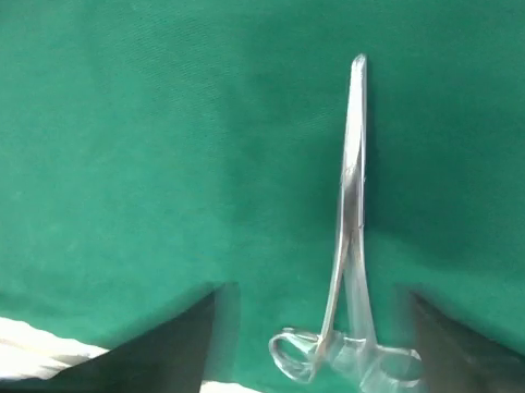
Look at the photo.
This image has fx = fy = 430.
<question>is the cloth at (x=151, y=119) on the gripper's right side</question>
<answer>no</answer>
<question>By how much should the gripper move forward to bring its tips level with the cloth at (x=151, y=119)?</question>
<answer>47 mm.</answer>
